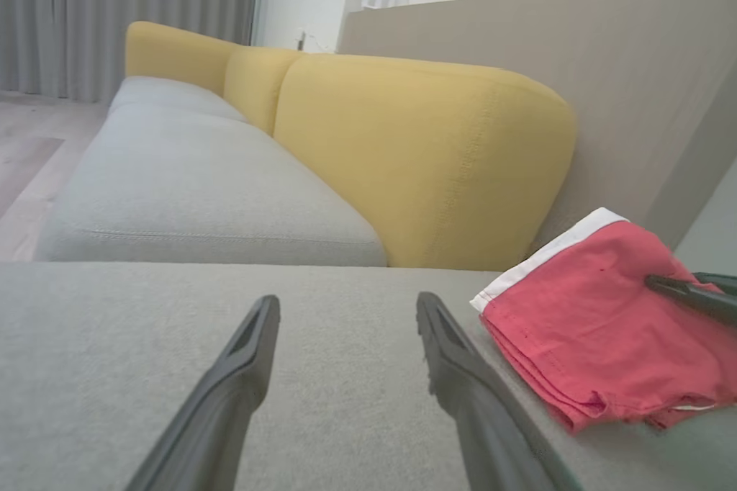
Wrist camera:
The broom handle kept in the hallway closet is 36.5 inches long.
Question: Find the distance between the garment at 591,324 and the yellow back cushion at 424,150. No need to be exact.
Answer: 19 in.

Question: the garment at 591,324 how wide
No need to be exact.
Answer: 6 in.

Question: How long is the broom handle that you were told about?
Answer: 36.5 inches

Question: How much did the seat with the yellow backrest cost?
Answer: I can't tell its price from the photo.

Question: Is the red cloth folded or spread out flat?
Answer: The red cloth is folded.

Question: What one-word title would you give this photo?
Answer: Sofa

